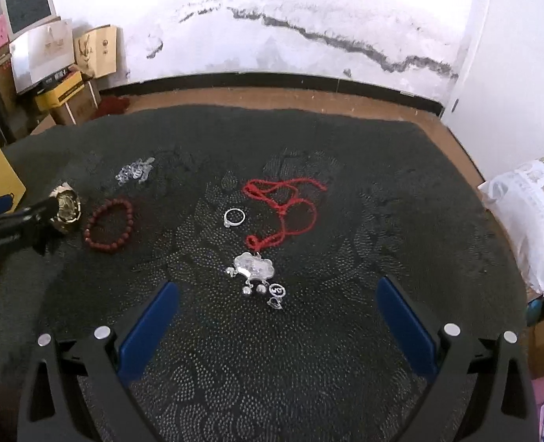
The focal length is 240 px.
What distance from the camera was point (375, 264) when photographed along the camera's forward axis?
19.6 centimetres

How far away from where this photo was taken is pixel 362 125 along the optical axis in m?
0.328

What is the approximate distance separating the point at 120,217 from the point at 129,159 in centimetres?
9.8

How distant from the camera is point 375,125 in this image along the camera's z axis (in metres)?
0.333

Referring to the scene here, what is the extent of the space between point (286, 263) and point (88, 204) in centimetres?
23.8

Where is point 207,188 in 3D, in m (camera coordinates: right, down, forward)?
(-0.067, -0.033, 0.241)

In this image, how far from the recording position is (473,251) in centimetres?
20.1

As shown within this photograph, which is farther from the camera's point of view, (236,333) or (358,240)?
(358,240)

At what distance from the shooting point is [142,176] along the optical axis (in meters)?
0.250

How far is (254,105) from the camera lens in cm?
119.0

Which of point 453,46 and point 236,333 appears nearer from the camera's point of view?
point 236,333

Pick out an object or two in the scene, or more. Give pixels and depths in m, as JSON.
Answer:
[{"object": "silver pendant", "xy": [254, 266], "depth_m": 0.185}]

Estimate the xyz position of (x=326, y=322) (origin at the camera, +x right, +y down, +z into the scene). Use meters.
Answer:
(0.041, 0.077, 0.168)

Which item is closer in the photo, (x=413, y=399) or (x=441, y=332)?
(x=441, y=332)

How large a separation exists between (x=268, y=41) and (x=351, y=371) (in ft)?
4.825

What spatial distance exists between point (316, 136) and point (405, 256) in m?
0.189

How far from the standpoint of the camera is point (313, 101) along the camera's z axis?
4.039ft

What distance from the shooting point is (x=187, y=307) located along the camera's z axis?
17.0 centimetres
